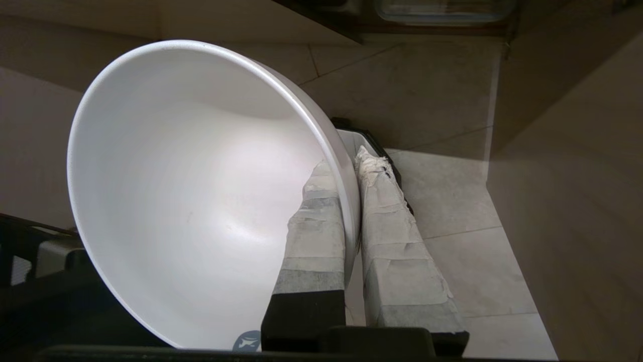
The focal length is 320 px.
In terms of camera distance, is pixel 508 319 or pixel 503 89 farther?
pixel 508 319

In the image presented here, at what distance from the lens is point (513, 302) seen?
1117 mm

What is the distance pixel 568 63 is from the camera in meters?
0.41

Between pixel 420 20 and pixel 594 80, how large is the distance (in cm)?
56.9

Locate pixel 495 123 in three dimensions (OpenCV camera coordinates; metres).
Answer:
(0.497, -0.171, 0.945)

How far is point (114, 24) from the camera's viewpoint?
88.9 centimetres

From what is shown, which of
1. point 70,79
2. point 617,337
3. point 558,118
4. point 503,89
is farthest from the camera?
point 70,79

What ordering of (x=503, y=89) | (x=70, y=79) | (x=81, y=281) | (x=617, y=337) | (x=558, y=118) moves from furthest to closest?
(x=70, y=79) > (x=503, y=89) > (x=558, y=118) > (x=81, y=281) > (x=617, y=337)

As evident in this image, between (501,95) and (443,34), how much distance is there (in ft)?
0.75

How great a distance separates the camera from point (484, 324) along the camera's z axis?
3.825 ft

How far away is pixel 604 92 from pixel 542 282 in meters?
0.25

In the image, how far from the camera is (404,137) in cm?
110.1

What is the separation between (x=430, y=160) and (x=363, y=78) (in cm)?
35.7

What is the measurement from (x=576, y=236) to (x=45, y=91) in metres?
1.34

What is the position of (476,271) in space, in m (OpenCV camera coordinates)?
(0.532, 0.309, 1.131)

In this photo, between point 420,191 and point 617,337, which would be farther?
point 420,191

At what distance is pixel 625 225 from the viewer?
264 mm

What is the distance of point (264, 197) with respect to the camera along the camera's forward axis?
173 millimetres

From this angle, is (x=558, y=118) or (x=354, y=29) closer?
(x=558, y=118)

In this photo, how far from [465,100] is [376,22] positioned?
36.5 centimetres

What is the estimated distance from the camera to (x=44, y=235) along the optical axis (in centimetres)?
45.1

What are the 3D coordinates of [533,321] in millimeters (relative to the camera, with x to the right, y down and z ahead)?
(717, 474, 1107)

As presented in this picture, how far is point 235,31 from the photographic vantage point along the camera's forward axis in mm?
884
